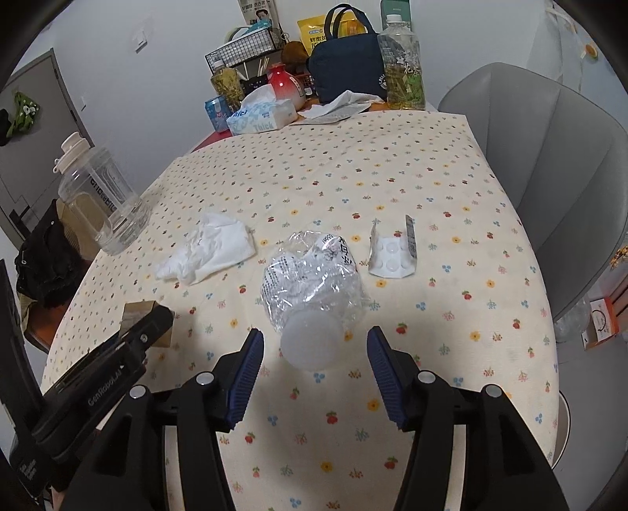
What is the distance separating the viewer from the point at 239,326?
0.180 m

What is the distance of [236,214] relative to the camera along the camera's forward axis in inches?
10.98

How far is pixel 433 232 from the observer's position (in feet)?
0.636

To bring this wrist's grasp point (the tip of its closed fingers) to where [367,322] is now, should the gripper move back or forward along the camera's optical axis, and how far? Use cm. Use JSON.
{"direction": "forward", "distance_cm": 3.1}

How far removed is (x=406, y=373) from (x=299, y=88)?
65.6 centimetres

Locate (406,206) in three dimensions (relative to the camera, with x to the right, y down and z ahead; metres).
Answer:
(0.092, -0.063, 0.220)

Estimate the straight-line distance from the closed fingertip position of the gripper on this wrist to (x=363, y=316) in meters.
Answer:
0.048

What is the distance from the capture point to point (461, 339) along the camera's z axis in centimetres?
13.4

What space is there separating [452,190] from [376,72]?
0.413 m

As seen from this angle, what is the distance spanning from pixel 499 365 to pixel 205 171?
50.8cm

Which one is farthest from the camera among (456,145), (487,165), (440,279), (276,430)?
(456,145)

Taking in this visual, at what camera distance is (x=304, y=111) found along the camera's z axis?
511 millimetres

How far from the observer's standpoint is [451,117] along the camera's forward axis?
0.339m

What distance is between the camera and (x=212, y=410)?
0.064 metres

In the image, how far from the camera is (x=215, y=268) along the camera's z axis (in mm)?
217

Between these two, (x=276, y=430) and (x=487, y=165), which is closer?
(x=276, y=430)

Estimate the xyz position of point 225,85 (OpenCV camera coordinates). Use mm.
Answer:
(-273, -568, 545)

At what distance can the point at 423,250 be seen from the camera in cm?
18.4

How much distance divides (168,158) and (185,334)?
4.174ft

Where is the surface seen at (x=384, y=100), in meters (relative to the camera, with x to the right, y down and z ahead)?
(0.172, -0.412, 0.464)

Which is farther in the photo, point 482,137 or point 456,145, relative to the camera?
point 482,137

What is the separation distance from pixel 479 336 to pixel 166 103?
4.418ft

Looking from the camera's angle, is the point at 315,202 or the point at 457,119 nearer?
the point at 315,202

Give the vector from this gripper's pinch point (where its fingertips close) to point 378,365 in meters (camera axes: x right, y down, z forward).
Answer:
(0.027, 0.006, -0.032)

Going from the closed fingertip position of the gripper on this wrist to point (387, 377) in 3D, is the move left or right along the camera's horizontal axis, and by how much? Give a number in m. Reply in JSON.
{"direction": "right", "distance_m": 0.027}

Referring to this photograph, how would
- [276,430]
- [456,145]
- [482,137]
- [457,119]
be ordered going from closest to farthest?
1. [276,430]
2. [456,145]
3. [457,119]
4. [482,137]

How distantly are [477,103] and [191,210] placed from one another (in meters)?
0.594
